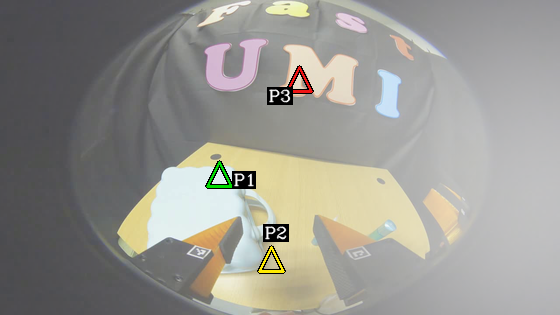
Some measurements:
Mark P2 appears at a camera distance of 0.251 meters.
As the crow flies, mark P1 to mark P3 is 0.485 meters.
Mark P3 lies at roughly 0.470 meters from the camera.
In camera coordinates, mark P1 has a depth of 0.314 meters.
